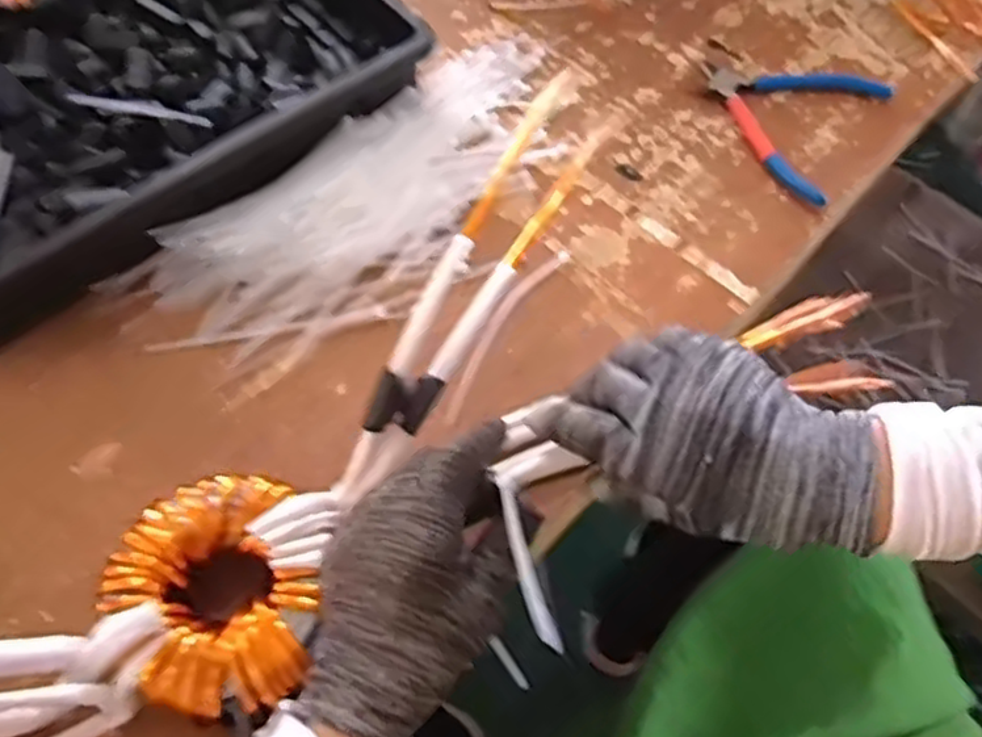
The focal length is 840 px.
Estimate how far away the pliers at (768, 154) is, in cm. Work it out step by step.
Opposite edges: (706, 88), (894, 88)
Real size across the line of sight ~ 14.1 cm
Size in the image = 894 - 706 = 188 px
Distance = focal length * real size / size in the image = 840 * 14.1 / 188 = 63.0 cm
